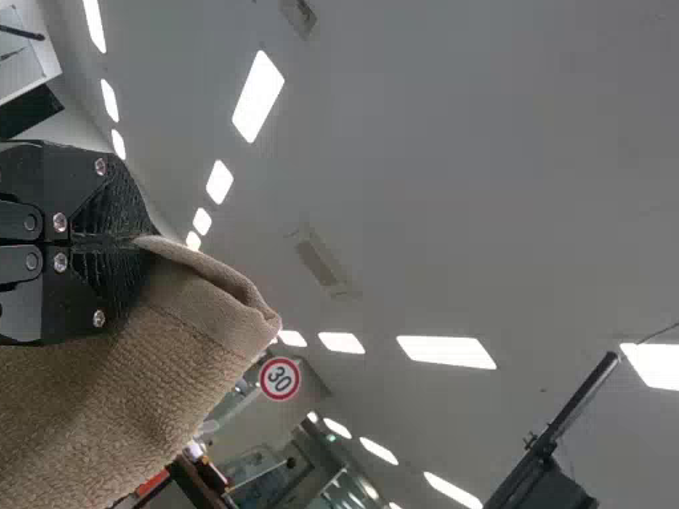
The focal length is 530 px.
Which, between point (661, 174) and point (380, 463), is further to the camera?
point (380, 463)

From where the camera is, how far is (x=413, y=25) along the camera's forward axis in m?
2.282

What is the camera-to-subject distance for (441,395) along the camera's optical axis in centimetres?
466.0

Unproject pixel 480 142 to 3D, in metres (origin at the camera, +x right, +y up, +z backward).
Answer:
(0.648, 0.517, -2.417)

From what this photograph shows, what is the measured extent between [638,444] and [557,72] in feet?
7.134

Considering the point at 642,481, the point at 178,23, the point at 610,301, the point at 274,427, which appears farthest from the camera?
the point at 274,427

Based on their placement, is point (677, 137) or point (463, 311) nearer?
point (677, 137)

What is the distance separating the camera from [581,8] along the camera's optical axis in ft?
5.502

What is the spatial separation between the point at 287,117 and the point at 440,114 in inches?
58.71

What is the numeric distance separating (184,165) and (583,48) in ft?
18.735

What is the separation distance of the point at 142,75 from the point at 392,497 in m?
6.570

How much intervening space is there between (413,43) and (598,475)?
297.6cm

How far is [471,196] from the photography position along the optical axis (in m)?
2.700

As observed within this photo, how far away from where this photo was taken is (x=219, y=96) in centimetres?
440.2

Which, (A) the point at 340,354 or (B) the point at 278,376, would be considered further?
(A) the point at 340,354

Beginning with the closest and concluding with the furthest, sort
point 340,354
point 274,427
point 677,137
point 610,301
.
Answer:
point 677,137 < point 610,301 < point 340,354 < point 274,427

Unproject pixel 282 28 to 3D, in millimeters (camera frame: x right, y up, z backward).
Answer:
(-341, 1349, -3064)

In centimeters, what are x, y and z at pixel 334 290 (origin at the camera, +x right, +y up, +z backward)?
(-5.4, -34.4, -507.3)

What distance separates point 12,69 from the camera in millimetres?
6948

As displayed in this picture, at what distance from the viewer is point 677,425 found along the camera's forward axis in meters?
2.593

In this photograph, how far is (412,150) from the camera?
2844mm

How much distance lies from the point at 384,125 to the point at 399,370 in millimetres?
2903

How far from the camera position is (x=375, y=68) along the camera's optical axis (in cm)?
265.2
